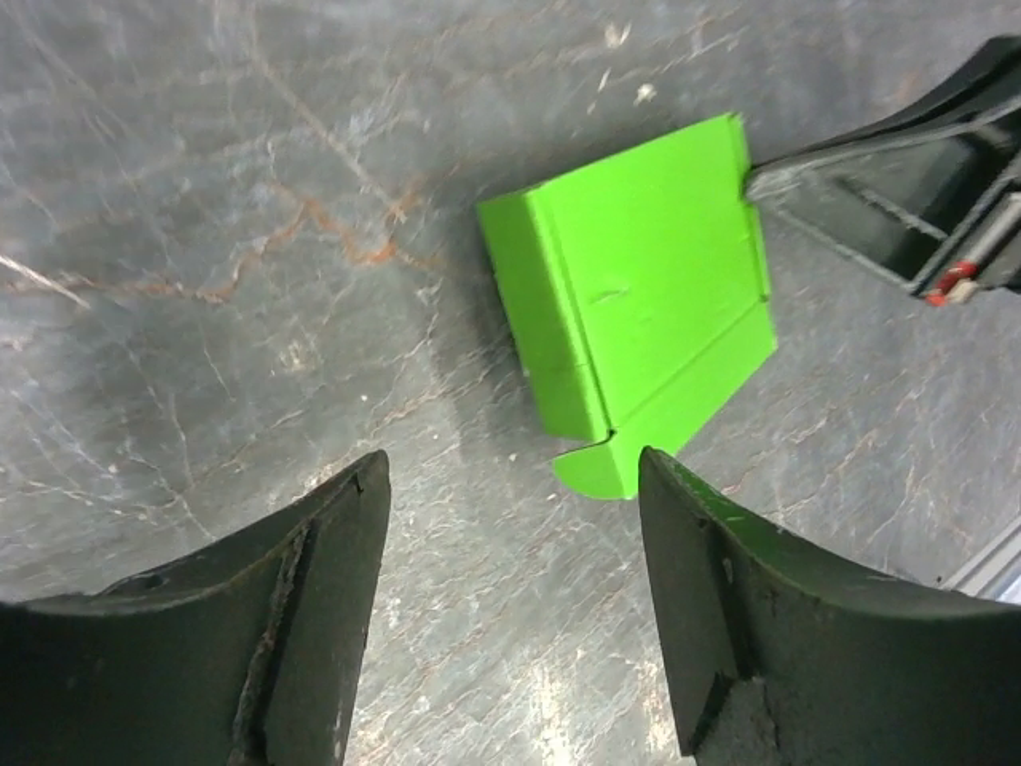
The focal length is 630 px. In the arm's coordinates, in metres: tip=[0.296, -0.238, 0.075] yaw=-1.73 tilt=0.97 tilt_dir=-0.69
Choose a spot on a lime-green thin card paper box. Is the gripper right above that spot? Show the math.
Lime-green thin card paper box: at (629, 262)
Going straight down, the gripper lands at: (393, 433)
Error right in the picture ≈ 0.064 m
Error up in the picture ≈ 0.054 m
Picture right, in the arm's axes = (cos(yaw), sin(yaw)) = (cos(-1.73), sin(-1.73)) = (-0.159, -0.987)
Picture up, in the arm's axes = (-sin(yaw), cos(yaw)) = (0.987, -0.159)
Move = error right × picture right + error up × picture up = 0.064 × (-0.159, -0.987) + 0.054 × (0.987, -0.159) = (0.043, -0.072) m
New position = tip + move = (0.296, -0.238) + (0.043, -0.072) = (0.339, -0.310) m
Distance to move = √(0.043² + (-0.072)²) = 0.084 m
Lined up (within 0.02 m)? 0.084 ≥ 0.02, so no
